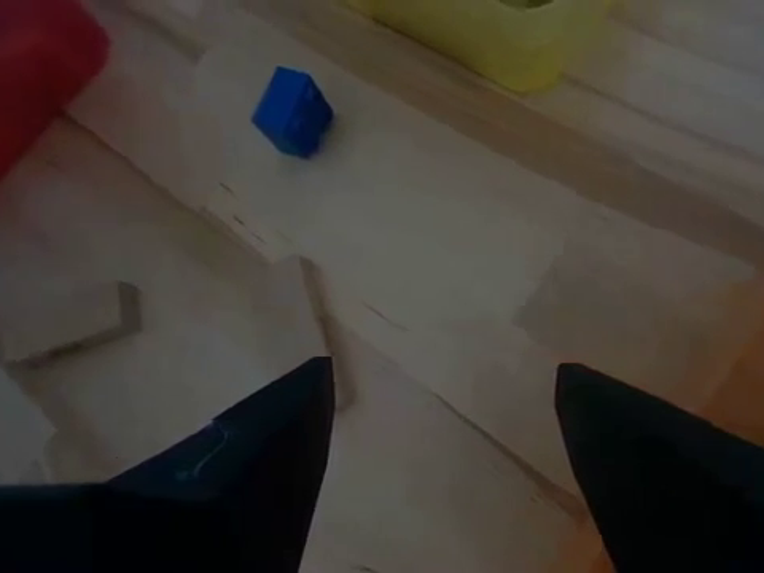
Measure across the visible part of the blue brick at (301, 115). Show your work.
Real size ≈ 3.6 cm
Edge pixels: (263, 96), (327, 128)
Apparent size = √((327 − 263)² + (128 − 96)²) = 72 px
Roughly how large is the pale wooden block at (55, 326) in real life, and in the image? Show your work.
Real size ≈ 8.1 cm
Edge pixels: (1, 344), (139, 299)
Apparent size = √((139 − 1)² + (344 − 299)²) = 145 px
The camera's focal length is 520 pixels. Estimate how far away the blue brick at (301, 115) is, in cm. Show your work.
Distance = focal length × real size ÷ apparent size = 520 × 3.6 ÷ 72 = 26.0 cm
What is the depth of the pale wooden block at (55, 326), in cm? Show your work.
Distance = focal length × real size ÷ apparent size = 520 × 8.1 ÷ 145 = 29.0 cm
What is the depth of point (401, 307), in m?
0.247
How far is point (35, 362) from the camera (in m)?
0.289
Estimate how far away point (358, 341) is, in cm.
24.8
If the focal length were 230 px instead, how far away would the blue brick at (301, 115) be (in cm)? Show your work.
Distance = focal length × real size ÷ apparent size = 230 × 3.6 ÷ 72 = 11.5 cm
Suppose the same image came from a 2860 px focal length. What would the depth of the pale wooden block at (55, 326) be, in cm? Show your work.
Distance = focal length × real size ÷ apparent size = 2860 × 8.1 ÷ 145 = 159.8 cm
